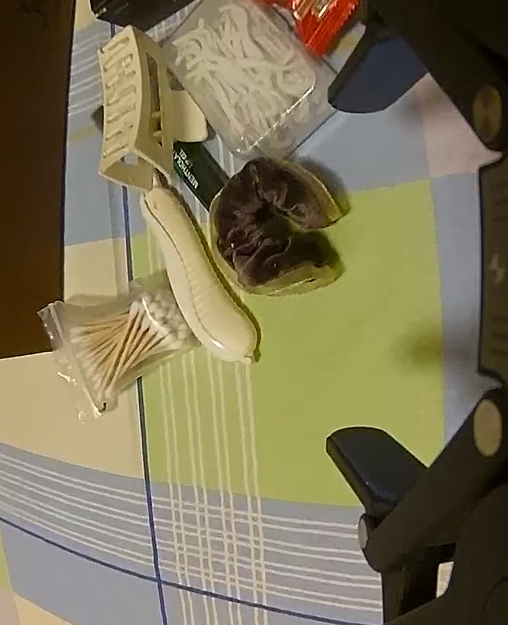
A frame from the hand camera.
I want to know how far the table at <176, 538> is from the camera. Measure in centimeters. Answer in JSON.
{"result_cm": 29.9}

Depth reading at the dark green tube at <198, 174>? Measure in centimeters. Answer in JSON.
{"result_cm": 26.2}

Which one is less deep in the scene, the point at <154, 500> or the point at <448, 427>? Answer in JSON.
{"result": "point at <448, 427>"}

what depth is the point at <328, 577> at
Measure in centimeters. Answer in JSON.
{"result_cm": 25.3}

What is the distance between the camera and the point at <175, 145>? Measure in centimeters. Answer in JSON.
{"result_cm": 26.7}

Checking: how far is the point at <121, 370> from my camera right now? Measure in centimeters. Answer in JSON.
{"result_cm": 28.2}

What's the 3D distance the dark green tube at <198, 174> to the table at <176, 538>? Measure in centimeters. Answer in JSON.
{"result_cm": 20.8}

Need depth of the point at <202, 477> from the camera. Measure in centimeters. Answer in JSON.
{"result_cm": 28.7}

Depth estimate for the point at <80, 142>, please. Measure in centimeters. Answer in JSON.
{"result_cm": 31.4}

